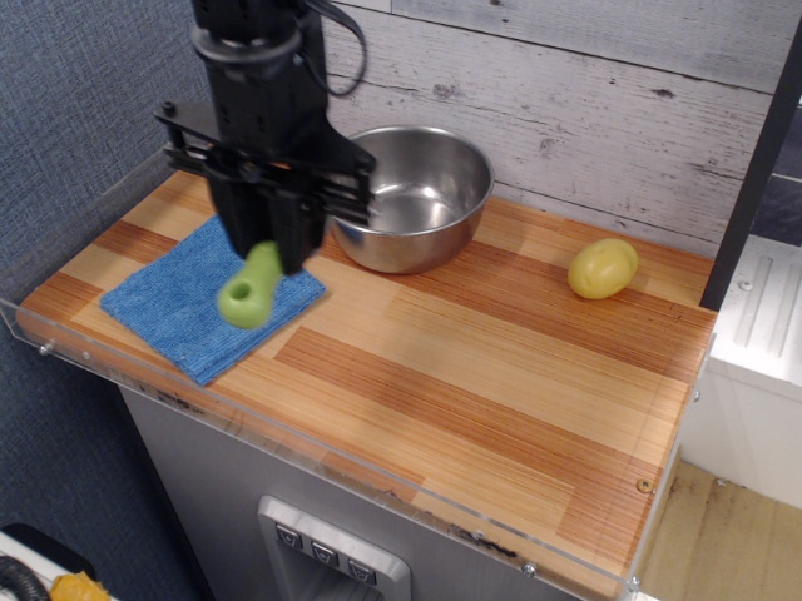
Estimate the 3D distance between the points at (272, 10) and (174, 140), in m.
0.094
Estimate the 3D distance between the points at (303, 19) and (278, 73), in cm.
2.5
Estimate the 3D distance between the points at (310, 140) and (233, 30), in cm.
5.5
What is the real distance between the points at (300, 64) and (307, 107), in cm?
2.1
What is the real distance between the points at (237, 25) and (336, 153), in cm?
6.1
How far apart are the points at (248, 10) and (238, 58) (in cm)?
1.7
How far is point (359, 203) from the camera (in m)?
0.318
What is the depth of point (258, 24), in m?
0.271
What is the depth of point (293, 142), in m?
0.313
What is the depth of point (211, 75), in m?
0.295
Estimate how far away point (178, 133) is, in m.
0.339
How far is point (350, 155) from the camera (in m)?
0.306
